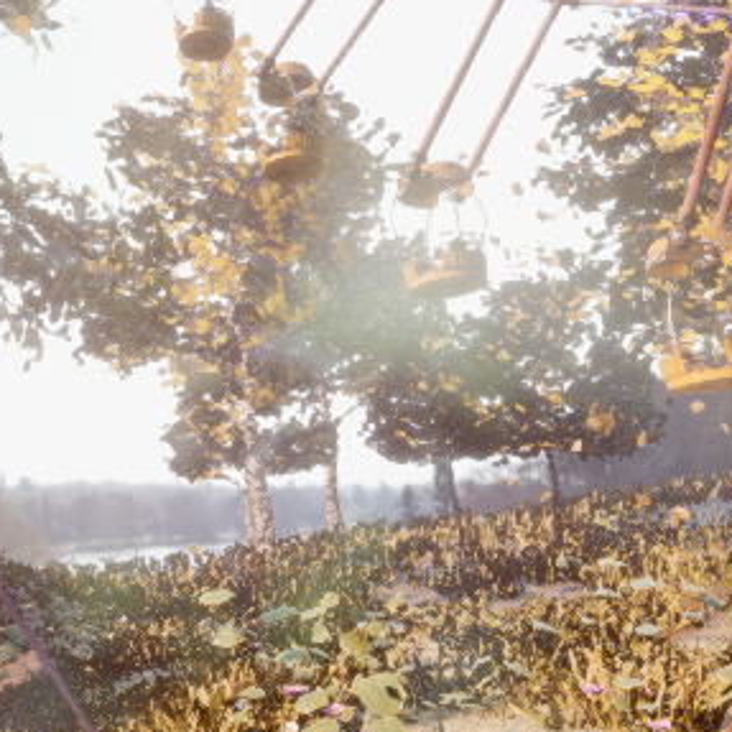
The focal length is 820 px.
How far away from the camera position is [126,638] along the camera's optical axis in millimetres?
23954

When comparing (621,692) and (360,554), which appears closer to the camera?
(621,692)

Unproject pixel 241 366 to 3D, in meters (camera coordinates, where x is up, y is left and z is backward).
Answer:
(-0.01, 8.38, -51.42)

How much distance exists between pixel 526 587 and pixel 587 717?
1738 cm

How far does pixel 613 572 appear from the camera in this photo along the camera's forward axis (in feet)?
94.8

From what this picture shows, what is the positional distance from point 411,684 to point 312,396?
47294mm

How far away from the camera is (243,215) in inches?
1694

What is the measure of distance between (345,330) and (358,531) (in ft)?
42.7

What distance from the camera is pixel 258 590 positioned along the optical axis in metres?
32.4

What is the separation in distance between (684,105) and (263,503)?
3188cm

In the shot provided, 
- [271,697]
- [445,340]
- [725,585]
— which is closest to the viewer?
[271,697]

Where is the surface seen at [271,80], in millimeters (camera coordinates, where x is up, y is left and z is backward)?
(7384, 2613, -20936)

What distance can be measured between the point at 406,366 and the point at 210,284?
43.0 ft

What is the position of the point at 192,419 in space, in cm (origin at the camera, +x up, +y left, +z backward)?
(-354, 1178, -5247)

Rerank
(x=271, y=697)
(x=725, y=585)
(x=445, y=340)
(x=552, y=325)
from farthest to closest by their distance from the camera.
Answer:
1. (x=445, y=340)
2. (x=552, y=325)
3. (x=725, y=585)
4. (x=271, y=697)

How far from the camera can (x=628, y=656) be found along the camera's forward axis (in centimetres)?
1562

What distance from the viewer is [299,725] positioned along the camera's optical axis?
445 inches

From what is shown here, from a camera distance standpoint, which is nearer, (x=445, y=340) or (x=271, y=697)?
(x=271, y=697)

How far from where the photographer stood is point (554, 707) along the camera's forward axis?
46.9 ft

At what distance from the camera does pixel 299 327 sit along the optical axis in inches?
2001

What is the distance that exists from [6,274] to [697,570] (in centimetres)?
3009

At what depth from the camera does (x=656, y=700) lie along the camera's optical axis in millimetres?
12846

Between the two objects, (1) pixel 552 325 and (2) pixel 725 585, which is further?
(1) pixel 552 325
